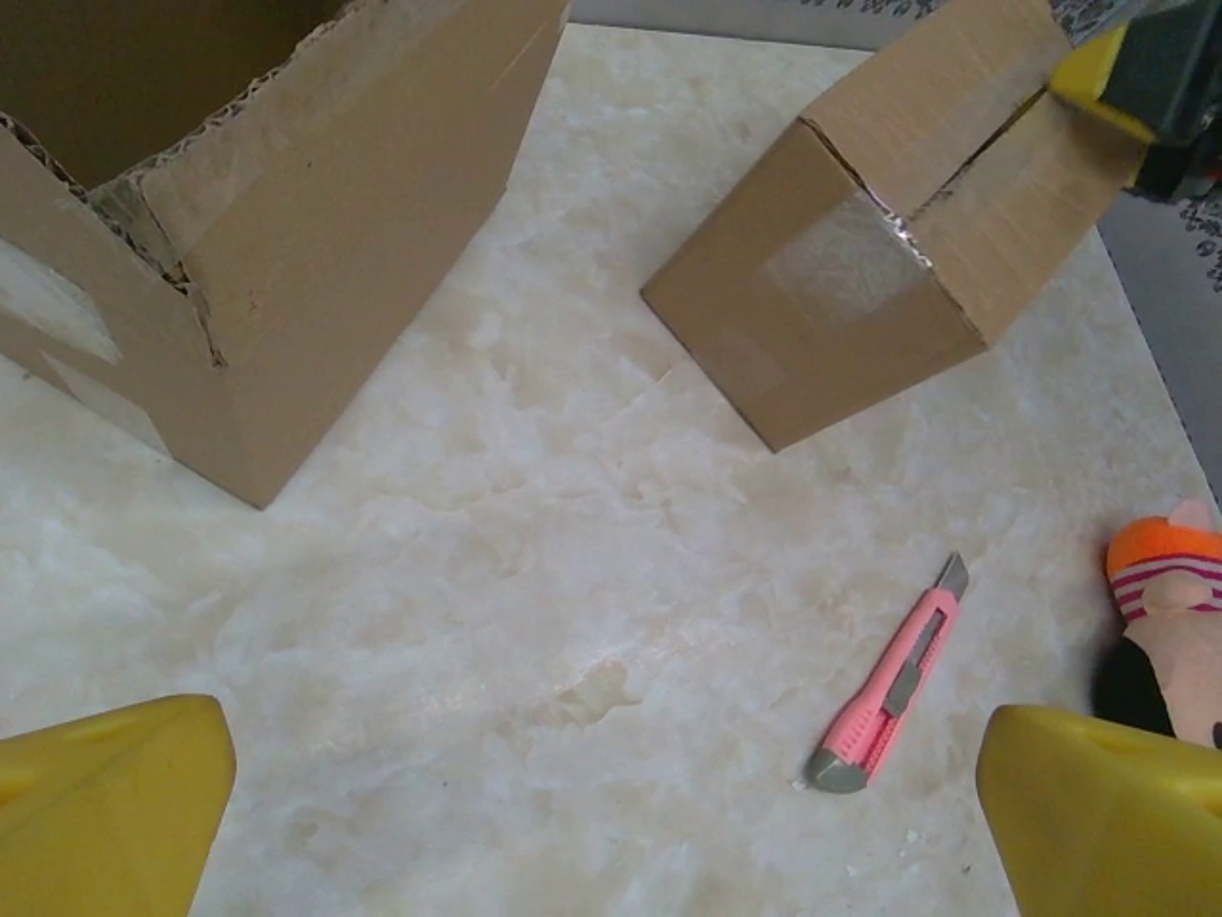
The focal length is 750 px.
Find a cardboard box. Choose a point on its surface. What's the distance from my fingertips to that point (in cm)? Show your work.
Where the fingertips would meet: pixel (604, 739), depth ≈ 9.4 cm
Cardboard box: pixel (884, 243), depth ≈ 32.8 cm
Ahead = object depth − fingertip depth = 32.8 − 9.4 = 23.4 cm
Right of the fingertips ≈ 12.5 cm
Down from the fingertips ≈ -13.1 cm
Distance = √(ahead² + right² + down²) = √(23.4² + 12.5² + (-13.1)²) = 29.6 cm
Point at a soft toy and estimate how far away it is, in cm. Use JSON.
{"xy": [1159, 679], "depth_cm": 45.7}
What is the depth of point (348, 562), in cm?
35.9
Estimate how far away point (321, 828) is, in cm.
32.3
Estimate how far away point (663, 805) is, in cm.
38.3
